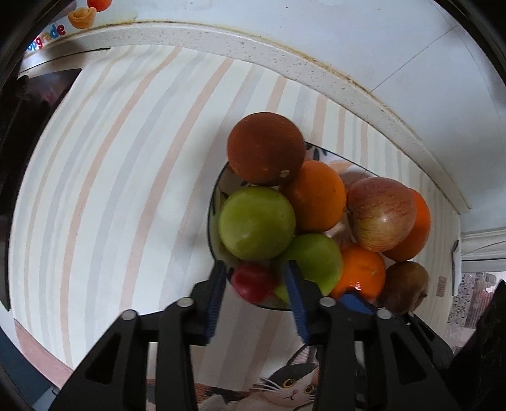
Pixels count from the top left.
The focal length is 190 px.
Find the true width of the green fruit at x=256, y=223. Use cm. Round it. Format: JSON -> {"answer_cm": 5}
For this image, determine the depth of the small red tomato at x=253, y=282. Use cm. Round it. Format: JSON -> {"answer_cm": 13}
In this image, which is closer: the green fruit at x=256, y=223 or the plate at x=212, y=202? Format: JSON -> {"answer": "green fruit"}
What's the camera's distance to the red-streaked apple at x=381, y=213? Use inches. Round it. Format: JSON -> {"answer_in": 5}
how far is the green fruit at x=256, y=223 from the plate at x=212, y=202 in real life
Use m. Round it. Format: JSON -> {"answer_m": 0.05}
